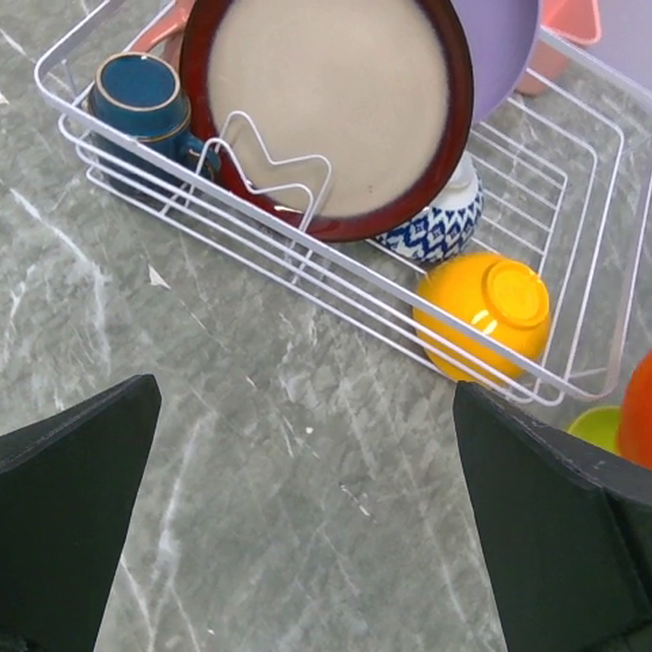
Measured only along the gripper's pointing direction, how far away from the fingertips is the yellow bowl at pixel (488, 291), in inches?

Approximately 7.1 inches.

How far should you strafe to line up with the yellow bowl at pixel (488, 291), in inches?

4.7 inches right.

